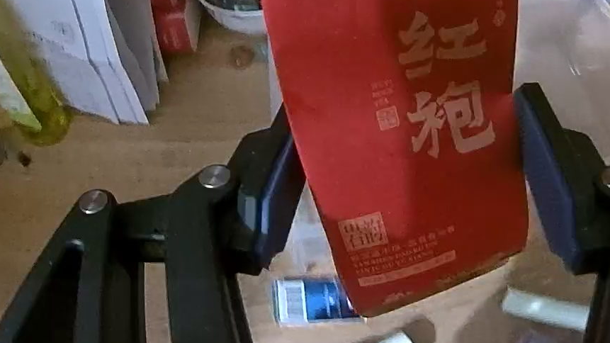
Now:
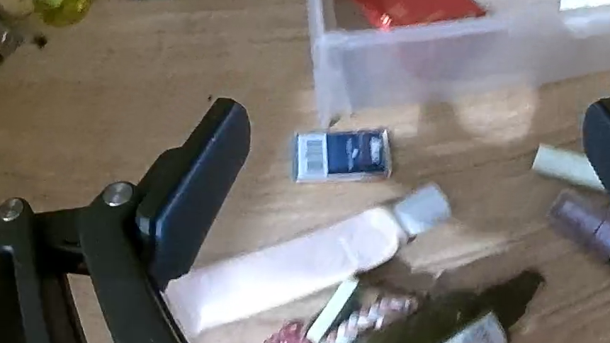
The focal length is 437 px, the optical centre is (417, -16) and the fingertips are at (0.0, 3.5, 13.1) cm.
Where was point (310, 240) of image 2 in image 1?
out of view
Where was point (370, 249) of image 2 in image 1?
out of view
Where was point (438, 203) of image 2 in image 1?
out of view
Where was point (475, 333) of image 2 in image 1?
out of view
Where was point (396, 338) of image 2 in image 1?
out of view
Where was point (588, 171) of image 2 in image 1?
[554, 314]
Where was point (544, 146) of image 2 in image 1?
[513, 290]
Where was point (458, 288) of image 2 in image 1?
out of view
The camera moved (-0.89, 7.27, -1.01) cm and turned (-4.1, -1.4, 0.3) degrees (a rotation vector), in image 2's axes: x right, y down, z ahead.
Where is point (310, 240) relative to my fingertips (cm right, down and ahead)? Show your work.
Match in image 1: out of view, so can't triangulate
Depth by eye ≈ 17.3 cm
Right of the camera ≈ -4.9 cm
Down from the camera ≈ 11.9 cm
Offset = (right, down, depth) - fingertips = (-4.9, 11.9, 17.3) - (0.0, 3.5, 13.1) = (-4.9, 8.4, 4.2) cm
Would closing now pinch that exact spot? no
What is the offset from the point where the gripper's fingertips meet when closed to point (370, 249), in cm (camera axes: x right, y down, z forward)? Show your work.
Match in image 1: out of view, so can't triangulate
Depth by eye ≈ 16.9 cm
Right of the camera ≈ -2.1 cm
Down from the camera ≈ 11.9 cm
Offset = (right, down, depth) - fingertips = (-2.1, 11.9, 16.9) - (0.0, 3.5, 13.1) = (-2.1, 8.4, 3.8) cm
Would closing now pinch that exact spot? no
